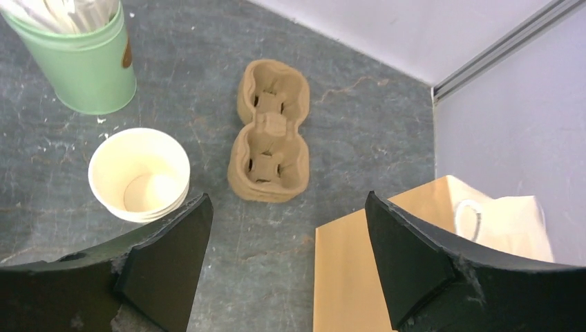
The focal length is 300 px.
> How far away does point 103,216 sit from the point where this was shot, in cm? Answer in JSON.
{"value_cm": 38.8}
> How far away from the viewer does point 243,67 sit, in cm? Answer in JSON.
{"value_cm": 54.5}
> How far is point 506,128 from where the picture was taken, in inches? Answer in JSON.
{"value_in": 21.5}
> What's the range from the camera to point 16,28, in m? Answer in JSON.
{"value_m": 0.292}
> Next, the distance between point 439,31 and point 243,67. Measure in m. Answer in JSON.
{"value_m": 0.410}
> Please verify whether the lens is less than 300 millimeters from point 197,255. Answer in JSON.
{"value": true}
